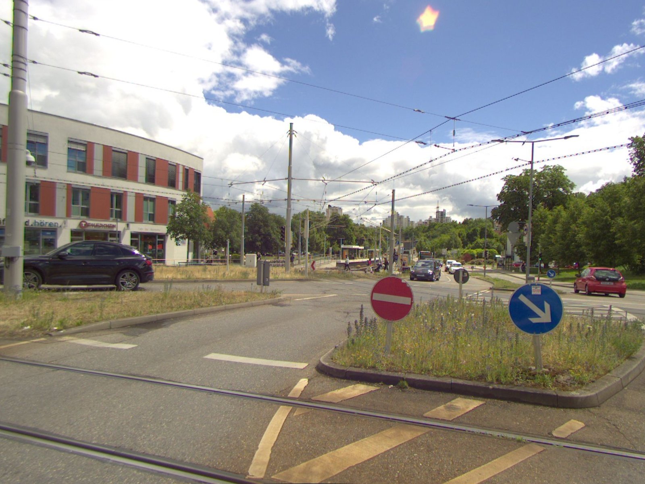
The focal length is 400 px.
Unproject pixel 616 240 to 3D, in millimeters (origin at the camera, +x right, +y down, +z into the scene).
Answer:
(27488, -116, 37904)

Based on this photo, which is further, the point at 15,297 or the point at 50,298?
the point at 50,298

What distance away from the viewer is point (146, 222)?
4212 cm

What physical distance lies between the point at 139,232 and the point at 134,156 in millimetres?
7484

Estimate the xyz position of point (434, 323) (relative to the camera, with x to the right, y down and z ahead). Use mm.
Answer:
(1962, 1378, 7017)

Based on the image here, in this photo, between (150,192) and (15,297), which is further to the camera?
(150,192)

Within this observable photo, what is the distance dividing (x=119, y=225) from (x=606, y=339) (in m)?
41.4

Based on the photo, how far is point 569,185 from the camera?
73.2m

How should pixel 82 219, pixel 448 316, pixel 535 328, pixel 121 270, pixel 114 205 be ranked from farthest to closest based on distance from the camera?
pixel 114 205 > pixel 82 219 > pixel 121 270 > pixel 448 316 > pixel 535 328

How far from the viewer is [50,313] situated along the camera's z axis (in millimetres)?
7736

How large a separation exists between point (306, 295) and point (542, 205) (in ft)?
228

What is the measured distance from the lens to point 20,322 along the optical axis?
23.6 ft

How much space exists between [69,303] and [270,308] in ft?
16.6

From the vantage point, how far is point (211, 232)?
51.3 metres

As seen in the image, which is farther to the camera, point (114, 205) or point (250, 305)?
point (114, 205)

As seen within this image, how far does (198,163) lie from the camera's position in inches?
1977

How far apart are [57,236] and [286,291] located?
28.9 m

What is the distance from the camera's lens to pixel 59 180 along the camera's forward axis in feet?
114

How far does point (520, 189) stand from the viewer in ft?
240

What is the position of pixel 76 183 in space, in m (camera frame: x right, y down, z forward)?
(-22.51, -5.12, 35.74)

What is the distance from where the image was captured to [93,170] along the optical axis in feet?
121

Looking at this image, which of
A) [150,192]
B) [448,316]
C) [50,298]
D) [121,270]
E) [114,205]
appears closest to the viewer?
[448,316]

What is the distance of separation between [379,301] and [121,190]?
40076mm
